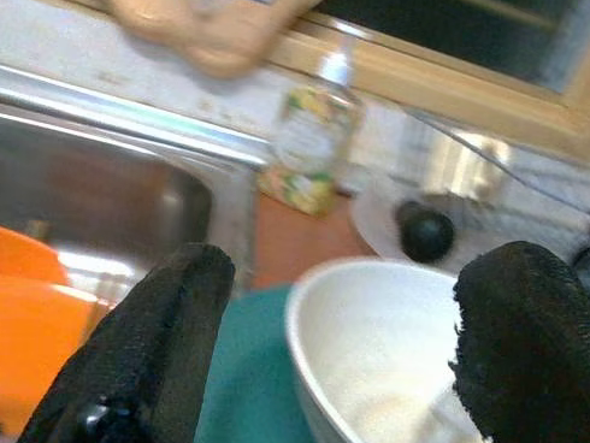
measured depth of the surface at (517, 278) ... 8 centimeters
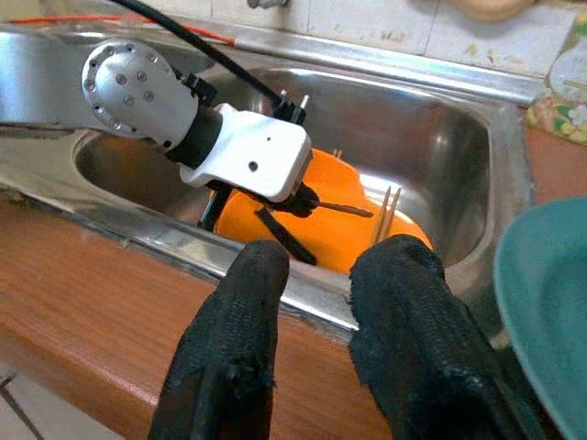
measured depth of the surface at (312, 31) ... 60 centimeters
